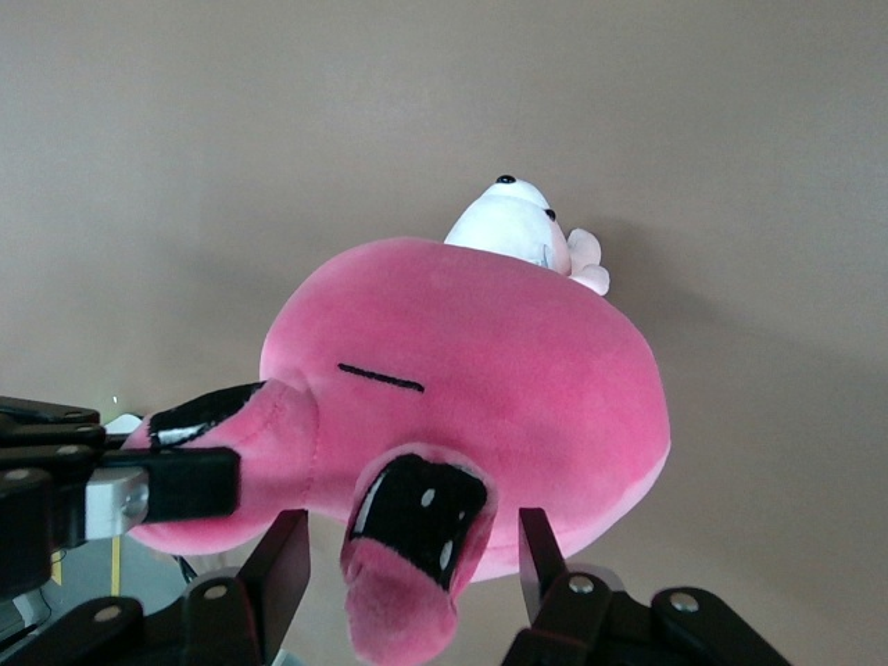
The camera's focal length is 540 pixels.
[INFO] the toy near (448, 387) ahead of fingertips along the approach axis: 0.037 metres.
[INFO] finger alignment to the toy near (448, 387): Right: 0.012 metres, then up: 0.036 metres.
